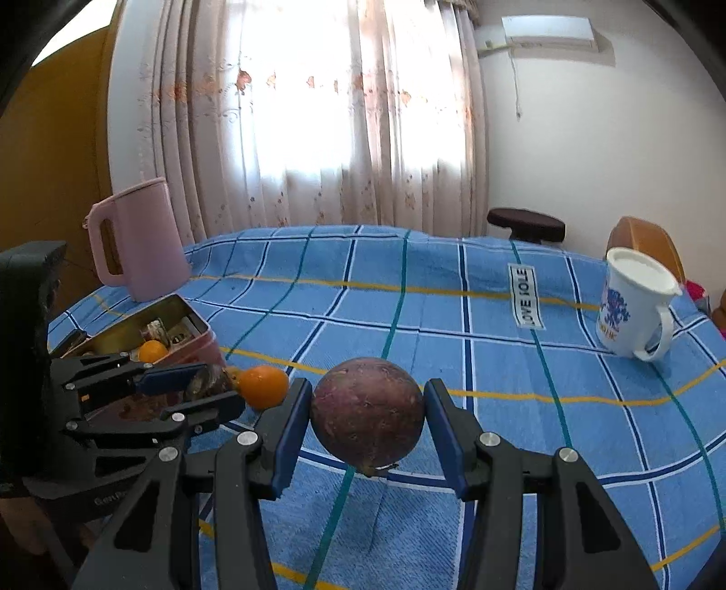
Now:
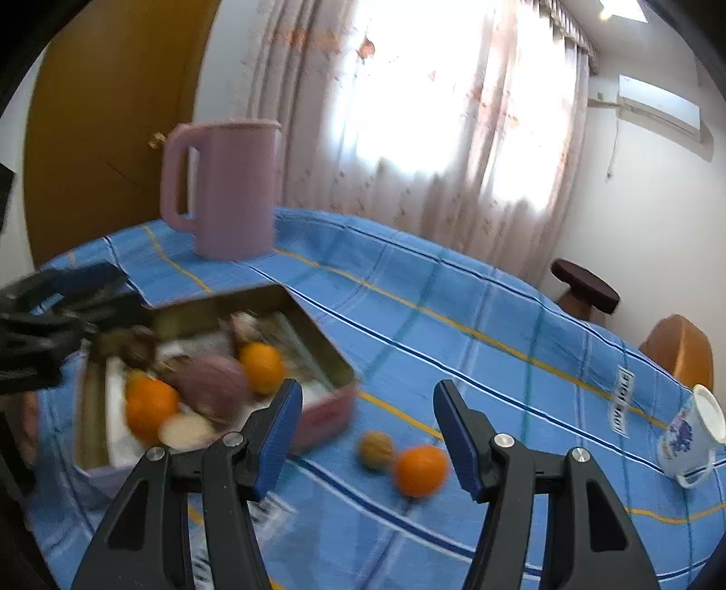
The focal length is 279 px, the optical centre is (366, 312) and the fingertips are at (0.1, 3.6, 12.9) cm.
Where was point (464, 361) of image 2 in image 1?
[332, 308]
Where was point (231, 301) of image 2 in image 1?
[146, 317]
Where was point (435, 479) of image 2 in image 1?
[277, 390]
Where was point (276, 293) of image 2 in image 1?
[174, 302]
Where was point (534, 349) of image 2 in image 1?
[405, 278]
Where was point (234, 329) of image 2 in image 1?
[147, 332]
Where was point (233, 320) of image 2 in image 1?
[146, 327]
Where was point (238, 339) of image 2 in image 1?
[150, 338]
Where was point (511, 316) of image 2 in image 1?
[376, 258]
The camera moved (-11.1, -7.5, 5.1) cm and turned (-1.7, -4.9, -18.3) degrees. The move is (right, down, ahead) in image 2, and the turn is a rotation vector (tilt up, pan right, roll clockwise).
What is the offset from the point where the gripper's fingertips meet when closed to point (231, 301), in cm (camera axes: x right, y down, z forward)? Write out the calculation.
In image 1: (146, 317)
Lens distortion: too large to triangulate
Depth by eye ≈ 24.0 cm
Right of the camera ≈ -12.7 cm
Down from the camera ≈ -1.0 cm
From the fingertips = (right, down, depth) - fingertips = (-12.7, -1.0, 24.0) - (0.1, 3.6, 12.9) = (-12.8, -4.6, 11.1) cm
If I closed now, would that point be between the fingertips? no
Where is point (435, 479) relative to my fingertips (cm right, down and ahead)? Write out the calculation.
In image 1: (277, 390)
Lens distortion: too large to triangulate
Depth by eye ≈ 14.1 cm
Right of the camera ≈ 4.1 cm
Down from the camera ≈ 9.9 cm
From the fingertips = (right, down, depth) - fingertips = (4.1, 9.9, 14.1) - (0.1, 3.6, 12.9) = (4.0, 6.3, 1.2) cm
If I closed now, would that point be between the fingertips? no
